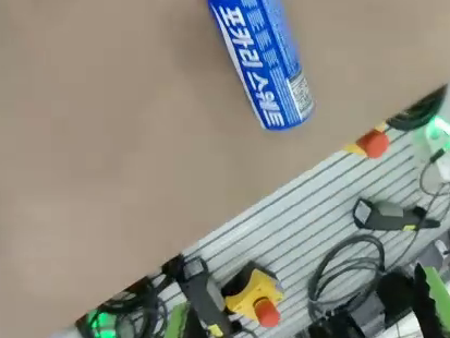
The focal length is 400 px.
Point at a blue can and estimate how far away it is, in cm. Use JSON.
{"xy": [245, 4], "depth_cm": 26.0}
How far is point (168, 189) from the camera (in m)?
0.373
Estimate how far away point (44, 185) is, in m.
0.313
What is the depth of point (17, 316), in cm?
37.0
